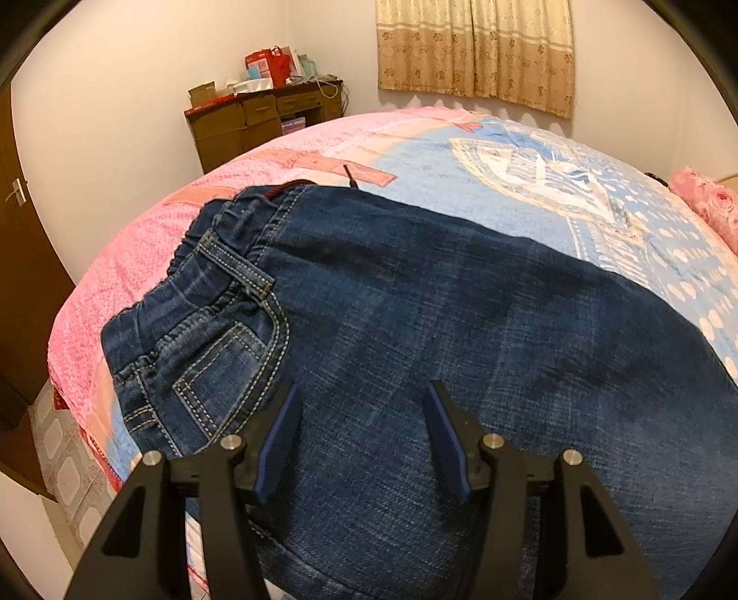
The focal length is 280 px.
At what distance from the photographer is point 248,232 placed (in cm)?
15.9

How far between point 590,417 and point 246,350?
170mm

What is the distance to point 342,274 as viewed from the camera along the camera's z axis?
14.9 centimetres

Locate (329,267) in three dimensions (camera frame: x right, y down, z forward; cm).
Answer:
(-1.7, -2.6, 15.2)

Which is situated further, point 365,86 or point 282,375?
point 365,86

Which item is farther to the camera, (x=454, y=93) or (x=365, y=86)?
(x=365, y=86)

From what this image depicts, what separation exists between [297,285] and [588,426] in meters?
0.16

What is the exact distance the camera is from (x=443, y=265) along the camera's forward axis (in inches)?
5.42

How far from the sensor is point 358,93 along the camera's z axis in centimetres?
182.9

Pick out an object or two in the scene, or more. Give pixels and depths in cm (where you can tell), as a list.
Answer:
- door (19,259)
- brown dresser (263,120): 135.2 cm

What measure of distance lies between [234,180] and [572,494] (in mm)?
392

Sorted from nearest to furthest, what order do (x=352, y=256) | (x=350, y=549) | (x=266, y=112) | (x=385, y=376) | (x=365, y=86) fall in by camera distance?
(x=350, y=549) → (x=385, y=376) → (x=352, y=256) → (x=266, y=112) → (x=365, y=86)

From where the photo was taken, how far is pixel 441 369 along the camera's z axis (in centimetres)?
11.7

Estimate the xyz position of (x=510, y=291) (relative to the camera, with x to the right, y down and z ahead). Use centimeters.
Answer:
(7.4, -1.2, 12.6)

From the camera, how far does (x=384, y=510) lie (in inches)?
3.45

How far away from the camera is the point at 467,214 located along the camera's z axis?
0.780ft

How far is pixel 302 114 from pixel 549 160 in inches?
77.30

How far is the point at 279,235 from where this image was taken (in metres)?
0.16
